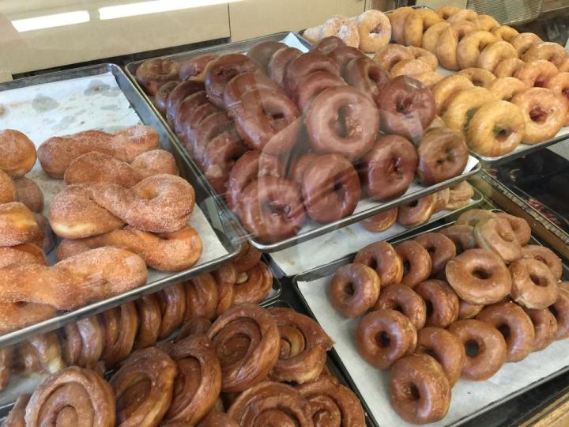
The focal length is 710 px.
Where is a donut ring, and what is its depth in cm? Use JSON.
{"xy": [479, 277], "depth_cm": 102.0}
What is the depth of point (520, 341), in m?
0.984
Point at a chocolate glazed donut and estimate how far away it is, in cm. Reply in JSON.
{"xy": [342, 122], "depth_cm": 92.9}
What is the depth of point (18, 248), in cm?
78.6
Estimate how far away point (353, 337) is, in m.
1.007
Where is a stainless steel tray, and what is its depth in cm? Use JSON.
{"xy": [315, 228], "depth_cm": 89.4}
